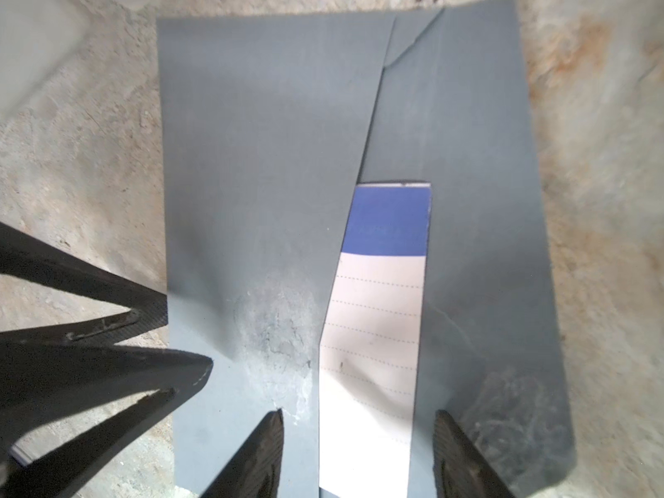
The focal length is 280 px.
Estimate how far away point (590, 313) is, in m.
0.084
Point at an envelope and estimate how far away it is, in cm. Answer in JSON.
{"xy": [259, 173], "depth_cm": 11.2}
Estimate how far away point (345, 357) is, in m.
0.112
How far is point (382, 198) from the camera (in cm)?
9.7
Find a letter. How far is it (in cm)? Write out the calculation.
Location: (376, 323)
Edges: (321, 335), (419, 343)
Apparent size = √((419 − 321)² + (343 − 335)²) = 98 px
Actual size ≈ 3.8 cm
Depth = focal length × actual size ÷ apparent size = 280 × 3.8 ÷ 98 = 10.9 cm
